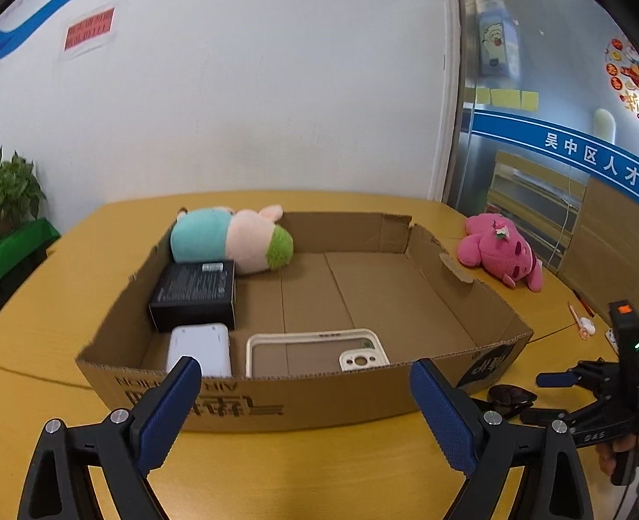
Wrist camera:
[request] camera to the surface at [380, 282] distance pls
[reply] approximately 43.6 cm
[request] Out of the surface at [145, 83] and the surface at [94, 199], which is closer in?
[reply] the surface at [145, 83]
[request] Find out if the surface at [342, 126] is farther than 69 cm from the camera
(Y/N)
[reply] Y
[request] Depth estimate for the surface at [359, 219], please.
[reply] approximately 50.6 cm
